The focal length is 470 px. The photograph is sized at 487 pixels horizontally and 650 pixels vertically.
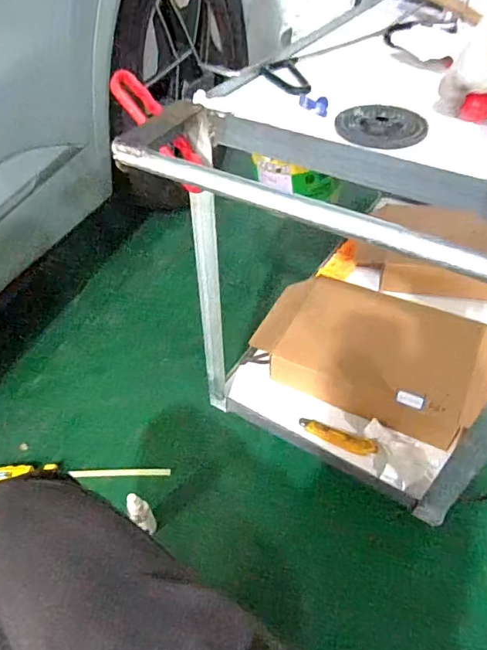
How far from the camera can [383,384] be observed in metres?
0.896

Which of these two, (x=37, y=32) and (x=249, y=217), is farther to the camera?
(x=249, y=217)

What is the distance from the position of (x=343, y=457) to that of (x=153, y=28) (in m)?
1.204

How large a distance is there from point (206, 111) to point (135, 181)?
89.1 centimetres

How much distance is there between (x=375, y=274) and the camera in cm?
120.6

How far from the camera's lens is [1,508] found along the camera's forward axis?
0.433 m

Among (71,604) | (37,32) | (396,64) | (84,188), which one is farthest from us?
(84,188)

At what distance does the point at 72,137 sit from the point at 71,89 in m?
0.098

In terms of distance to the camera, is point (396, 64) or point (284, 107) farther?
point (396, 64)

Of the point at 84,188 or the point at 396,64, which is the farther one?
the point at 84,188

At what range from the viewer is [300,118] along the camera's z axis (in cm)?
53.4

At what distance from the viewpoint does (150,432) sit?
1.051 m

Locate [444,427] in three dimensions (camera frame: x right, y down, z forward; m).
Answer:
(0.356, 0.181, 0.830)

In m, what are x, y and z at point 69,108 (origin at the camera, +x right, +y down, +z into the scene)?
(-0.377, -0.465, 1.035)

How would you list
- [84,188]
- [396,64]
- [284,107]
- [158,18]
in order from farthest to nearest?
1. [158,18]
2. [84,188]
3. [396,64]
4. [284,107]

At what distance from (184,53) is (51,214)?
698 millimetres

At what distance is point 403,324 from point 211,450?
1.578 ft

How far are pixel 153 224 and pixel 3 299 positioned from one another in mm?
510

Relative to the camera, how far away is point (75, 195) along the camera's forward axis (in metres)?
1.167

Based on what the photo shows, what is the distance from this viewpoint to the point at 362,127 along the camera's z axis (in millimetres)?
516

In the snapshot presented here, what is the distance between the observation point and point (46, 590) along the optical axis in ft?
1.403

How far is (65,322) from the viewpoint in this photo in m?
1.280

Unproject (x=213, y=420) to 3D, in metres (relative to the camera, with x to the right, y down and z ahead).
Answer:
(-0.066, 0.211, 1.025)
